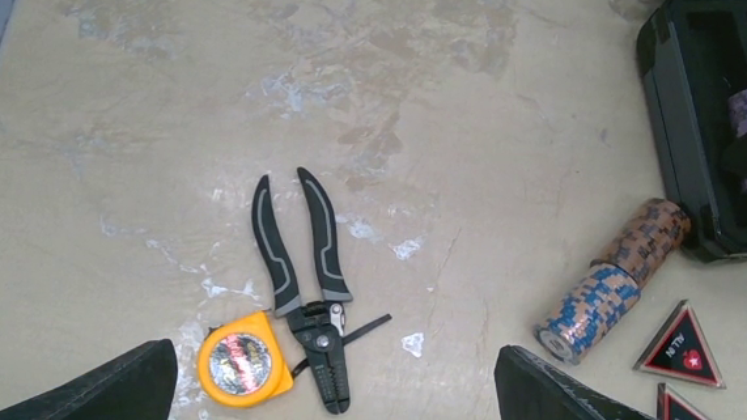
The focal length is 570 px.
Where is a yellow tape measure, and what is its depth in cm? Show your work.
Pixel: (246, 376)
Opposite edges: (223, 325), (256, 404)
Span in pixels = sqrt((256 - 223)**2 + (404 - 325)**2) = 86 px
Physical span ~ 5.6 cm
Distance = focal length * physical span / span in pixels = 570 * 5.6 / 86 = 37.1 cm
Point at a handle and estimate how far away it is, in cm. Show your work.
Pixel: (322, 217)
Opposite edges: (309, 172), (338, 301)
Span in pixels = sqrt((338 - 309)**2 + (301 - 172)**2) = 132 px
Physical span ~ 9.8 cm
Distance = focal length * physical span / span in pixels = 570 * 9.8 / 132 = 42.3 cm
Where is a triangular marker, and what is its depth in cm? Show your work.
Pixel: (677, 356)
Opposite edges: (679, 378), (694, 314)
Span in pixels = sqrt((694 - 679)**2 + (378 - 314)**2) = 66 px
Physical span ~ 5.0 cm
Distance = focal length * physical span / span in pixels = 570 * 5.0 / 66 = 43.2 cm
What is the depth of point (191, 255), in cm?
40.5
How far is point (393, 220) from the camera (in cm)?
42.6
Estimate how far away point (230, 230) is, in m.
0.411
